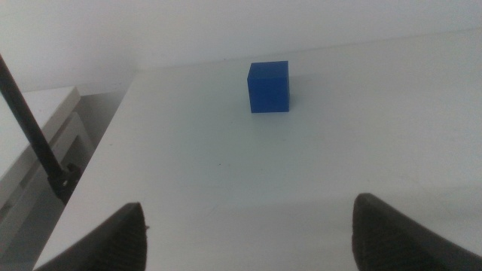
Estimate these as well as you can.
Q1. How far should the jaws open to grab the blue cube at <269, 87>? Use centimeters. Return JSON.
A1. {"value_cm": 4.9}

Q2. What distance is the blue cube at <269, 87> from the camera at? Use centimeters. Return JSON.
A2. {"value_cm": 40.9}

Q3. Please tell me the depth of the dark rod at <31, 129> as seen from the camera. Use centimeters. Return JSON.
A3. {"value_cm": 41.2}

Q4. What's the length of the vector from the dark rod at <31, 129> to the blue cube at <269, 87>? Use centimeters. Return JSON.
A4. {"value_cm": 29.0}

